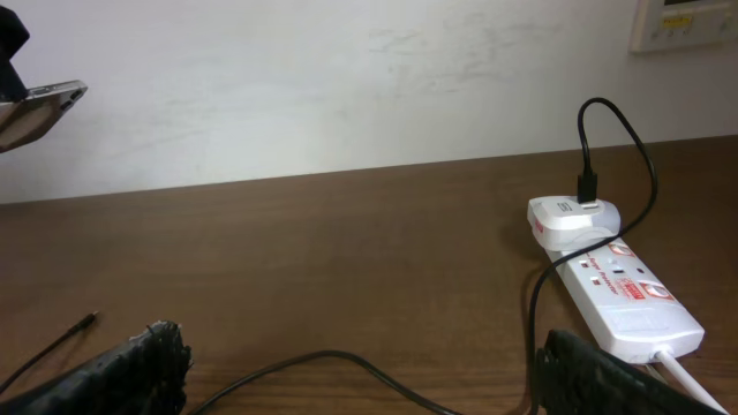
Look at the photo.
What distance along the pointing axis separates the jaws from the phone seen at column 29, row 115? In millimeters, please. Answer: Projected onto the approach axis, the distance from the fingertips to the phone seen at column 29, row 115 comes to 187 millimeters.
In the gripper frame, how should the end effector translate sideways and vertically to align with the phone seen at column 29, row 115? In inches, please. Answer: To center the phone seen at column 29, row 115 on the tool axis, the gripper moves 9.3 inches left and 0.8 inches up.
